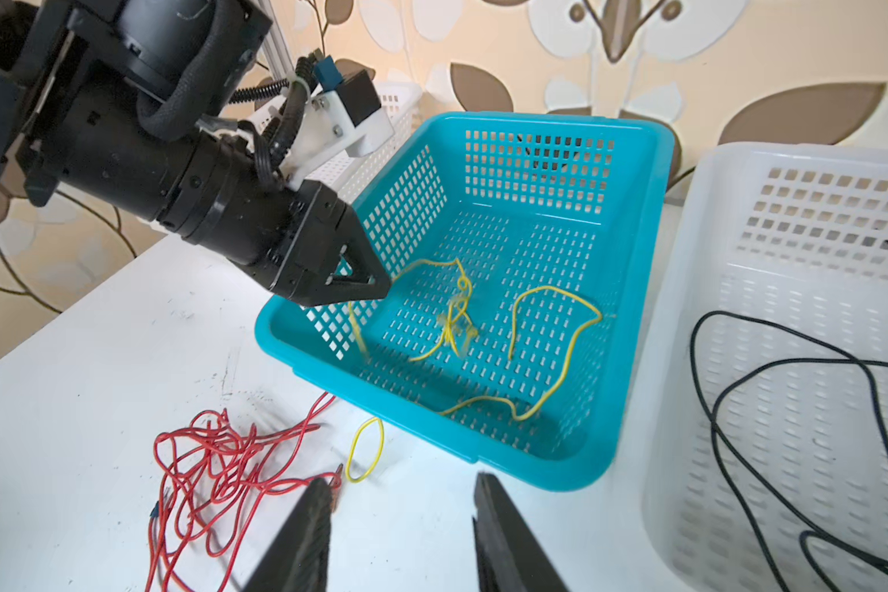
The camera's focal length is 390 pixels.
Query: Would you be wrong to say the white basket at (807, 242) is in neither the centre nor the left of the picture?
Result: No
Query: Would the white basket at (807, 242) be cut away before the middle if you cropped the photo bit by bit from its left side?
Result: No
